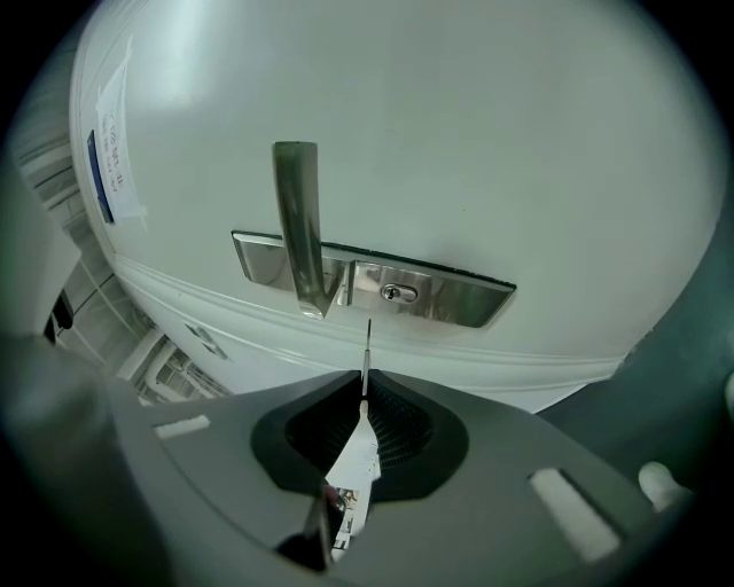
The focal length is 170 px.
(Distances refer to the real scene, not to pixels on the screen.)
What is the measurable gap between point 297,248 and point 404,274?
0.099 metres

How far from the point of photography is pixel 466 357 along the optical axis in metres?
0.235

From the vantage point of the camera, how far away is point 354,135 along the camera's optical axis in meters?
0.108

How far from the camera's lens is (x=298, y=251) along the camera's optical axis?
0.109 meters

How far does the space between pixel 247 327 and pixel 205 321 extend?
141mm

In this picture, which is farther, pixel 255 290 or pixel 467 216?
pixel 255 290

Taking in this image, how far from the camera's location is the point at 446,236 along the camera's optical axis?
0.142 meters

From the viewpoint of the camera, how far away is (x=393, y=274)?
0.165m

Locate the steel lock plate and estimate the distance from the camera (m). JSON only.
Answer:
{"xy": [470, 302], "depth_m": 0.167}

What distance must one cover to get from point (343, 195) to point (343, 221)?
2.3 centimetres

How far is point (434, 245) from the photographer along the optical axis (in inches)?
5.87

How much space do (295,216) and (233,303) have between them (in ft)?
0.903

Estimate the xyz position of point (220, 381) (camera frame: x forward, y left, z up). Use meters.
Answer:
(1.040, 1.155, -0.726)

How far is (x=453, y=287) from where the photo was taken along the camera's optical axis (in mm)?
161

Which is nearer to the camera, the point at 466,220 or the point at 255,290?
the point at 466,220

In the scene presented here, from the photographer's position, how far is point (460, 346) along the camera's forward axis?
225 mm

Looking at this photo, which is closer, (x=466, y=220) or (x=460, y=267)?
(x=466, y=220)

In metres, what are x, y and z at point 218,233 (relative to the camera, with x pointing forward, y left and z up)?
(0.185, 0.198, 0.075)

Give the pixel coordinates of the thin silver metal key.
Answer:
(367, 351)

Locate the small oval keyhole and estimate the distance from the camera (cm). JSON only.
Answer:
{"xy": [398, 295], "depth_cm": 17.8}

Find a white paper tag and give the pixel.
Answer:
[354, 469]
